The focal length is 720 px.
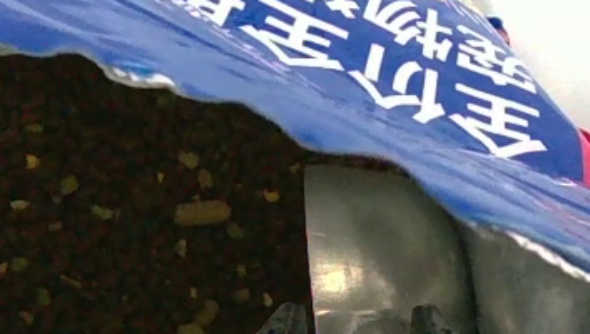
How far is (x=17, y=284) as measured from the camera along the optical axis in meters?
0.275

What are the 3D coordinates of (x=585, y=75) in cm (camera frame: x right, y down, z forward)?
(15.2, -4.8, 36.7)

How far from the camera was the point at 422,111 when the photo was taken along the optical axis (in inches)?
5.06

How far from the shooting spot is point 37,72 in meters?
0.272

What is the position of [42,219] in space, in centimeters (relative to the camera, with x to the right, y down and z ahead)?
(-9.3, 2.0, 27.7)

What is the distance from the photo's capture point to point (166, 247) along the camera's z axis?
0.289 metres

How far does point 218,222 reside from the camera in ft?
0.964

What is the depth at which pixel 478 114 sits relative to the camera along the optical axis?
5.18 inches

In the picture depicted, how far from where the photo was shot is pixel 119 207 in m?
0.286

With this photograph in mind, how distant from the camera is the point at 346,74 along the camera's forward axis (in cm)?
13.1

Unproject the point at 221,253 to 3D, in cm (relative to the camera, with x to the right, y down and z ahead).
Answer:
(-2.9, 3.5, 29.4)

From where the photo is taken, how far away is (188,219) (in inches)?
11.38
